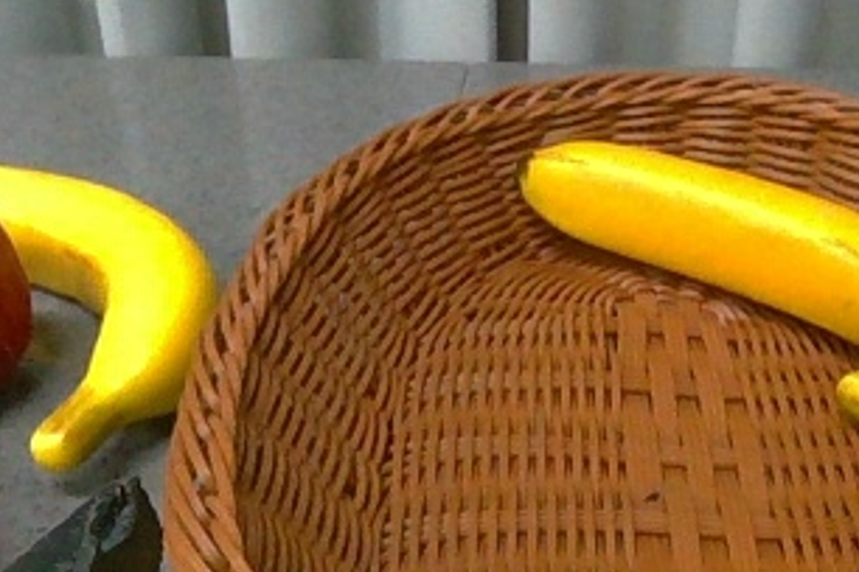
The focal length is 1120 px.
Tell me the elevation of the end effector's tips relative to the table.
To bring its tips level with the table, the hand must descend 6.3 inches.

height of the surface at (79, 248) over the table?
Relative to the table, the height of the surface at (79, 248) is 1.3 inches.

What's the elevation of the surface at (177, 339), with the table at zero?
Relative to the table, the height of the surface at (177, 339) is 1.2 inches.

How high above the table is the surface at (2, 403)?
Measured up from the table, the surface at (2, 403) is at 0.0 inches.

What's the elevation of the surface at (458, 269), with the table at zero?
Measured up from the table, the surface at (458, 269) is at 0.8 inches.

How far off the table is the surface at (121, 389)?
Relative to the table, the height of the surface at (121, 389) is 1.0 inches.

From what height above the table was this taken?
The camera is 9.0 inches above the table.

